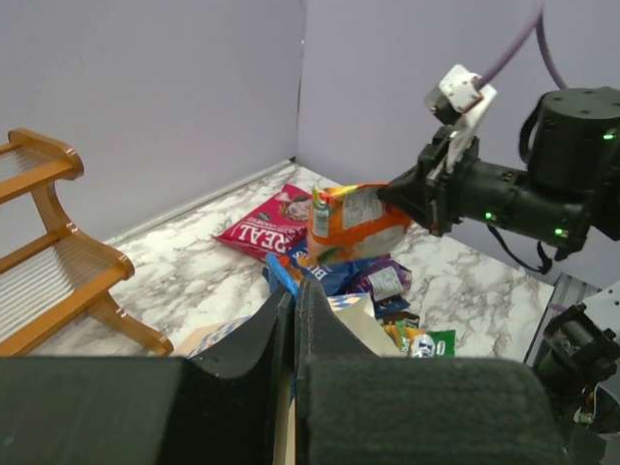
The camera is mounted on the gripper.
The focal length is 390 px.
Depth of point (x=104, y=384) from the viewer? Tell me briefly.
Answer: Relative to the camera, point (x=104, y=384) sits at a depth of 3.2 cm.
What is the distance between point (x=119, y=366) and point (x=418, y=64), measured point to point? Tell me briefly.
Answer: As the crow flies, point (x=119, y=366) to point (x=418, y=64) is 89.8 cm.
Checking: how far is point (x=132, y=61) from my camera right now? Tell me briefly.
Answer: The estimated depth of point (x=132, y=61) from the camera is 66.8 cm.
